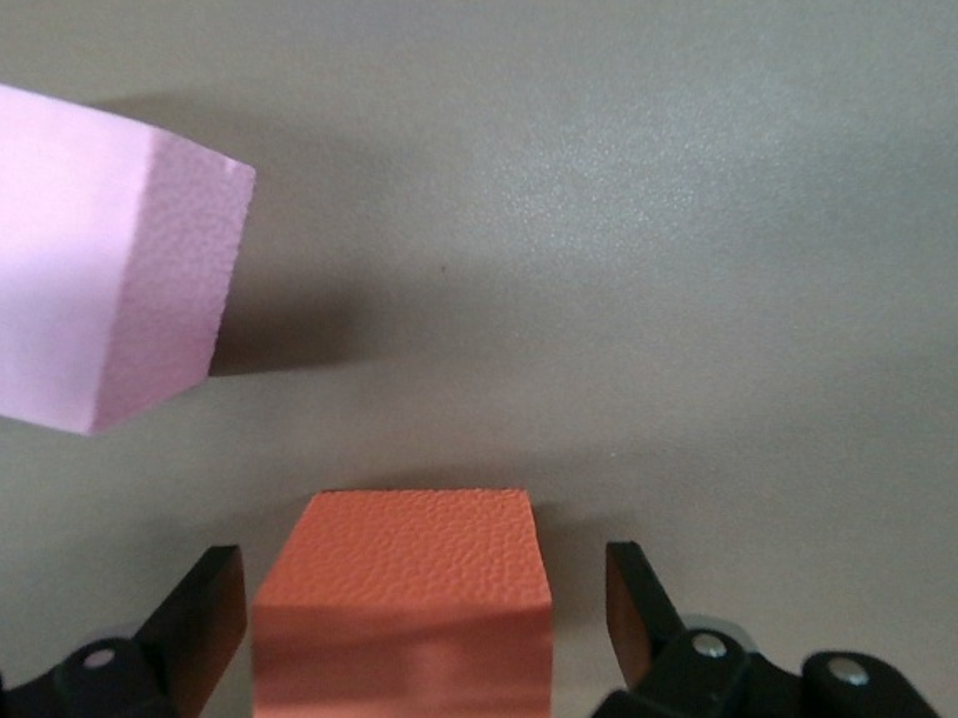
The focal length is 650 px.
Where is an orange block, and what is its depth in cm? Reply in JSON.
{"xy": [404, 602], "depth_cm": 12.5}
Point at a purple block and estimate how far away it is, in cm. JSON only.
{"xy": [89, 225], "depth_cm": 11.4}
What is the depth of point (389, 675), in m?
0.124
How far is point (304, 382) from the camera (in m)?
0.179
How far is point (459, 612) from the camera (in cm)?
12.4
